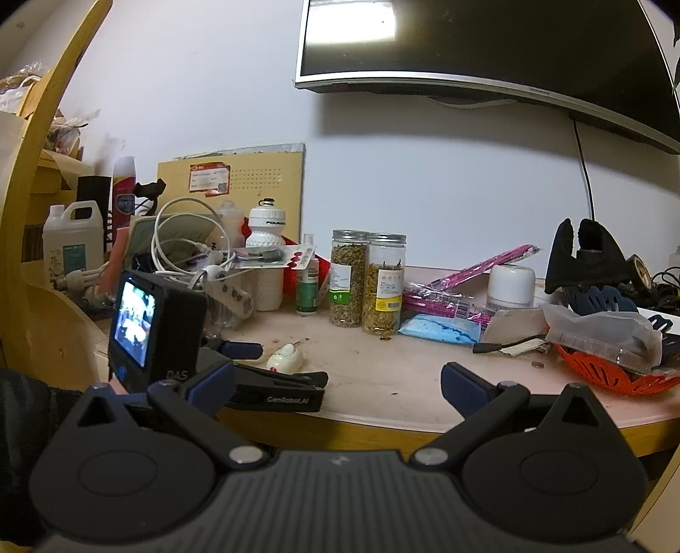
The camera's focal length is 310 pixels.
Query: Of the two, the point at (265,518) and the monitor seen at (488,42), which one is farther back?
Result: Probably the monitor seen at (488,42).
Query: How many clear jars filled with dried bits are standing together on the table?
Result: There are two of them.
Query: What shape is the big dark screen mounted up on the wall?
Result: A wide rectangle
Query: What depth does the camera see the point at (150,121) at? Report lengths in cm. Round it.
Result: Looks like 73 centimetres.
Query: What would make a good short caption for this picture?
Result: Cluttered table seen from a robotic gripper
Query: Seen from the camera, which is farther off, the gadget seen at (285,358) or the point at (478,48)?
Result: The point at (478,48) is further.
